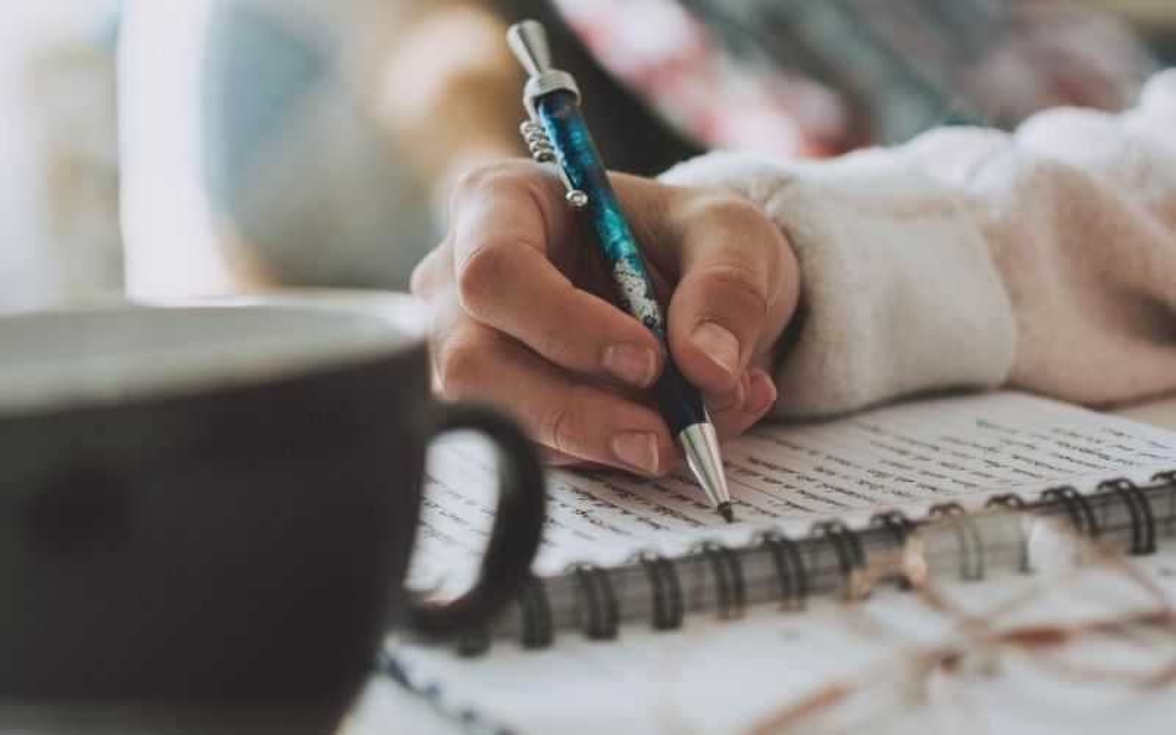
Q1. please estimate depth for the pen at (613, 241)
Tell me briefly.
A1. Looks like 46.3 cm.

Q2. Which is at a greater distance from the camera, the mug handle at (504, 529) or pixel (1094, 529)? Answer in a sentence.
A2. My answer is pixel (1094, 529).

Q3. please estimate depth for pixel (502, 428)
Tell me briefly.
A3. About 33.2 cm.

